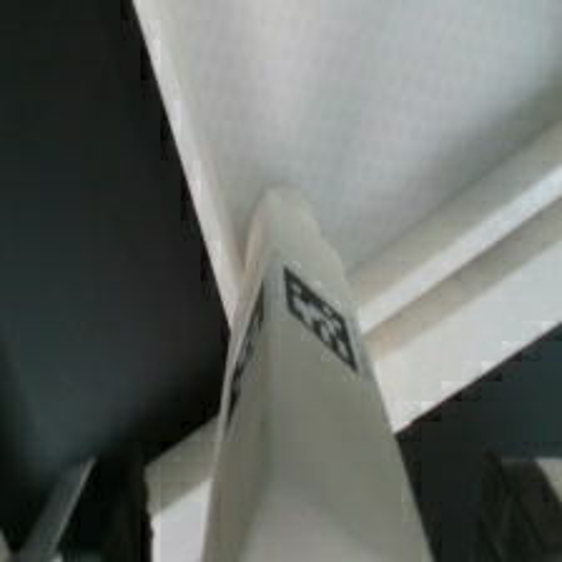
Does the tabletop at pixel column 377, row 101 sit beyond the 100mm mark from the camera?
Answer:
Yes.
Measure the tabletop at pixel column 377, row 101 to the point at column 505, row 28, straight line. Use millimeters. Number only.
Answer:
55
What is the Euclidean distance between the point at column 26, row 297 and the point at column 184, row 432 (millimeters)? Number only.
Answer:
81
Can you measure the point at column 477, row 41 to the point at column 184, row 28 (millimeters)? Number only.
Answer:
121
